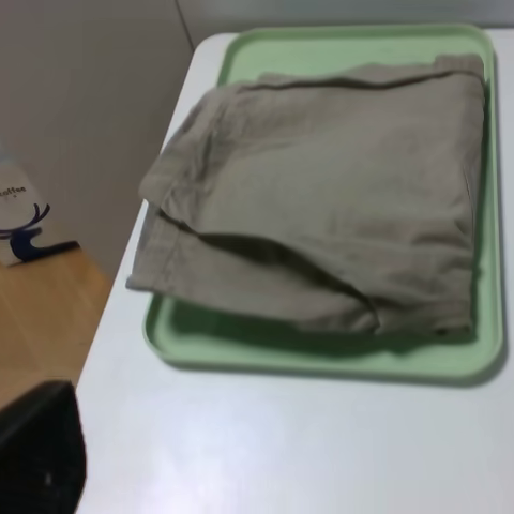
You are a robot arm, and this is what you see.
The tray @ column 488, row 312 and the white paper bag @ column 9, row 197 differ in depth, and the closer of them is the tray.
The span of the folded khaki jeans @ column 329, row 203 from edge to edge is 26 centimeters.
